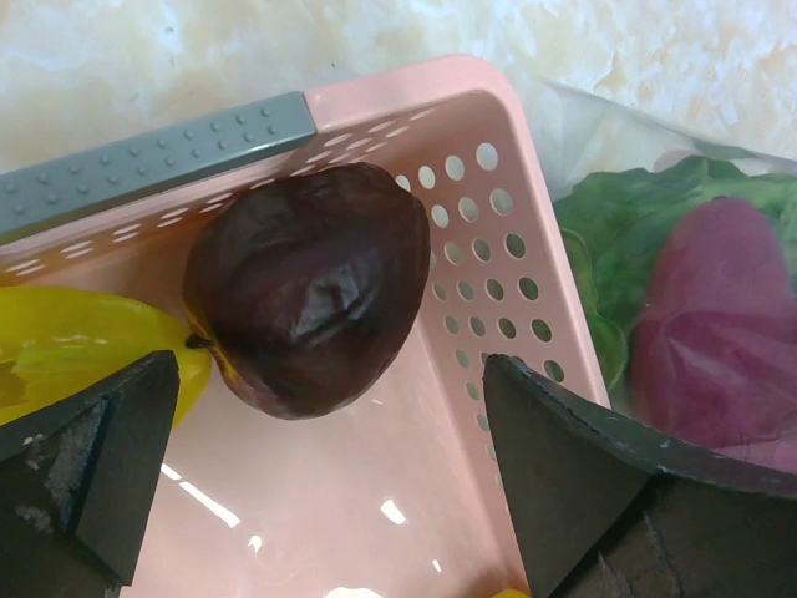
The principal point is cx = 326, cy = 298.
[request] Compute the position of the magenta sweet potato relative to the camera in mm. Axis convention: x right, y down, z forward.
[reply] (115, 7, 149)
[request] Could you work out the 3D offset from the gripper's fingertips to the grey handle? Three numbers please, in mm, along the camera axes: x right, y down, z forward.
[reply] (-41, -48, -35)
